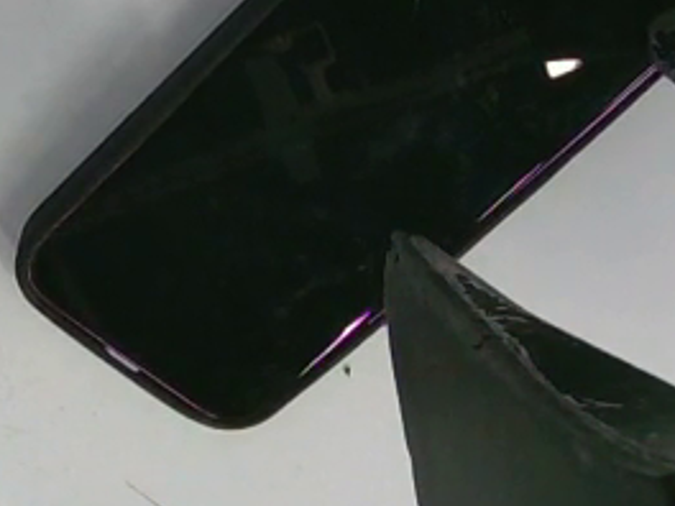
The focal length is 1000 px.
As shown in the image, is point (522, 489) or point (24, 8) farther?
point (24, 8)

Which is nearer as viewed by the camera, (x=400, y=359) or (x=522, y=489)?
(x=522, y=489)

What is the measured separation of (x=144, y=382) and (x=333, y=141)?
0.228ft

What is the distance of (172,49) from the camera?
202 mm

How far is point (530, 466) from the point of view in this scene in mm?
94

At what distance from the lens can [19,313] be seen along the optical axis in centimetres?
22.3

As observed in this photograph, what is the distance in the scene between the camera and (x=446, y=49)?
0.205m

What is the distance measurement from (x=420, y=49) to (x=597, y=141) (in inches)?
2.12

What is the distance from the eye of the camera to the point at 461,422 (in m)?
0.116

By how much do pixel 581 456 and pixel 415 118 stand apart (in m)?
0.136

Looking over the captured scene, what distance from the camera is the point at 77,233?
8.10 inches

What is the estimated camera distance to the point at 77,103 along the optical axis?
0.203 meters

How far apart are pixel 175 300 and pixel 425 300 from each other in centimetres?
10.1

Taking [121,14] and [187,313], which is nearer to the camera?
[121,14]

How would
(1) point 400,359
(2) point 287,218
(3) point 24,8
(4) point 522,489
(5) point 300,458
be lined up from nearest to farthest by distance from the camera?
(4) point 522,489
(1) point 400,359
(3) point 24,8
(2) point 287,218
(5) point 300,458

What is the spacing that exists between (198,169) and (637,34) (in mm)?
95

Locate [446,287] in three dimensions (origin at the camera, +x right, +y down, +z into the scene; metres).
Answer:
(0.013, 0.004, 0.125)

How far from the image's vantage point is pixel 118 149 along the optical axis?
7.83 inches

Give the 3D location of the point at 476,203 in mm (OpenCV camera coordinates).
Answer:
(30, -11, 225)

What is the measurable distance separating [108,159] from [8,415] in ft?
0.249

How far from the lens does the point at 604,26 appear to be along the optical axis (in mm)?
210

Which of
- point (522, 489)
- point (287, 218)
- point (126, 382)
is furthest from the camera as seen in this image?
point (126, 382)

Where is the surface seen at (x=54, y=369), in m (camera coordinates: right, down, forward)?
(-0.067, 0.027, 0.233)
